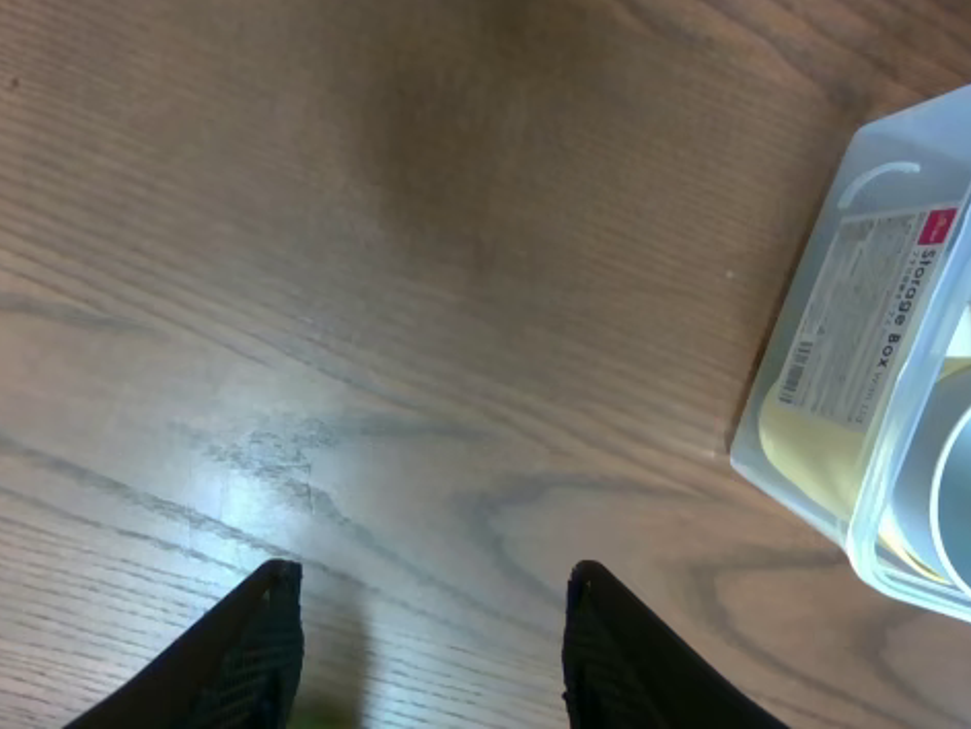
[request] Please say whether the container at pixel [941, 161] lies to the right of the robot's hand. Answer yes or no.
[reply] yes
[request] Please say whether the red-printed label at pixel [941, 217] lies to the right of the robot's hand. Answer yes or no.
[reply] yes
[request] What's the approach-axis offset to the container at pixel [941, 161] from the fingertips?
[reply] 150 mm
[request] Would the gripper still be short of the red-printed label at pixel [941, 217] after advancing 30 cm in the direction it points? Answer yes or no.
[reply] no
